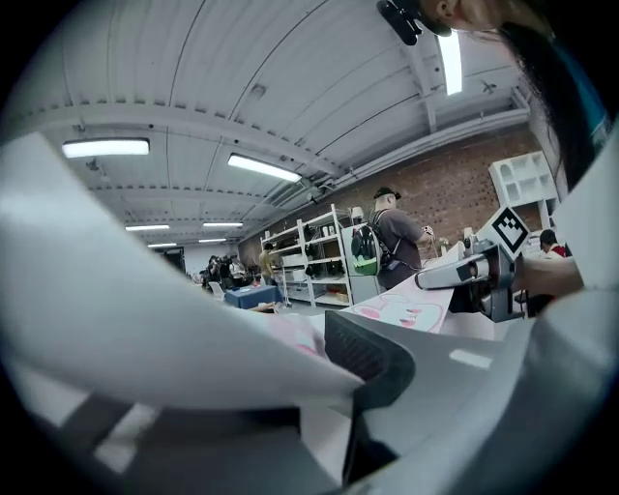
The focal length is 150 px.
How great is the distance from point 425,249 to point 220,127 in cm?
334.6

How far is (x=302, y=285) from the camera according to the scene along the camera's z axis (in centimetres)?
328.6

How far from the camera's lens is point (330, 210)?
132.84 inches

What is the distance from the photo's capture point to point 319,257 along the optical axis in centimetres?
356.8

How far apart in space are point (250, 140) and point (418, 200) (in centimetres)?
268.9

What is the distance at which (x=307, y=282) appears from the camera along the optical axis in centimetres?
317.2

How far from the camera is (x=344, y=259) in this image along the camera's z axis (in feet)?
8.12

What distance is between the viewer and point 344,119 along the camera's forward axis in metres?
1.63

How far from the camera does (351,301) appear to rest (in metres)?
2.39

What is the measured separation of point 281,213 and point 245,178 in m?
1.92

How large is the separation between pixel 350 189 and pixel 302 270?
2.05 m

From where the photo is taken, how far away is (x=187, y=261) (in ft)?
13.65

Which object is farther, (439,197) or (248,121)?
(439,197)

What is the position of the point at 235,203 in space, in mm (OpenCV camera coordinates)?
(-2005, -1086, 3543)

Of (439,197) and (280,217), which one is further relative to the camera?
(280,217)

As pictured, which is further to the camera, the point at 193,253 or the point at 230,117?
the point at 193,253

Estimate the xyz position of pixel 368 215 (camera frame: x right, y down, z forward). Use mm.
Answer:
(1128, -584, 2768)
